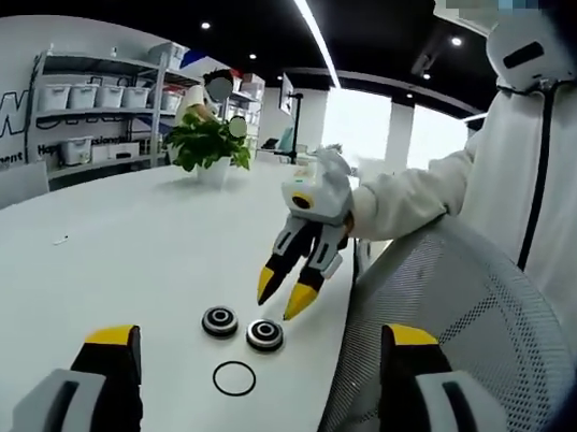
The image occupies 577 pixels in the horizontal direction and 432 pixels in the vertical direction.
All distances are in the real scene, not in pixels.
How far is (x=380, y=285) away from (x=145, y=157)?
2.721 metres

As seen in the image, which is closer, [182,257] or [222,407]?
[222,407]

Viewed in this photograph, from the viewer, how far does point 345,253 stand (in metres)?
0.493

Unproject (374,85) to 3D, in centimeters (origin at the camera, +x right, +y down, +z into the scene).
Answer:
(222.2, -328.4, 476.3)

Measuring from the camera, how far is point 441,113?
4412 mm

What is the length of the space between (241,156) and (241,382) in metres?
0.794

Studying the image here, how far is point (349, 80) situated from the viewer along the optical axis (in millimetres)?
4868

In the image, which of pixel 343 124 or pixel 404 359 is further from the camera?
pixel 343 124

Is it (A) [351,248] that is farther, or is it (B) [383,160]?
(B) [383,160]

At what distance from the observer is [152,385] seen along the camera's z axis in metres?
0.147

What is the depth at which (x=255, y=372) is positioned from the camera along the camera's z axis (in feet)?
0.644

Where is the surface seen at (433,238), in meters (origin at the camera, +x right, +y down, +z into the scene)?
(0.209, 0.029, 0.278)

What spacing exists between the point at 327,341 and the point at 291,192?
7.42 inches

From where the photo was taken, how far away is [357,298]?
363 mm

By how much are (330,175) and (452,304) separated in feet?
0.633

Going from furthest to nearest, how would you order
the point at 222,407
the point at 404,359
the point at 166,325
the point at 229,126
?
the point at 229,126 > the point at 166,325 > the point at 222,407 > the point at 404,359

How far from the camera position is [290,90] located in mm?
2162

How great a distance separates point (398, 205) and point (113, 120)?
3.138 m

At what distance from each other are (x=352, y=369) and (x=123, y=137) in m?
3.265

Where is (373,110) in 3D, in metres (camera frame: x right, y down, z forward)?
(2.138, -2.618, 4.932)

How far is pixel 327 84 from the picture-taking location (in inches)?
199.69

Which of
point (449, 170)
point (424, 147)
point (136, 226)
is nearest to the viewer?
point (449, 170)

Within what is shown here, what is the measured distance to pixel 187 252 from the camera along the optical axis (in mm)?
403
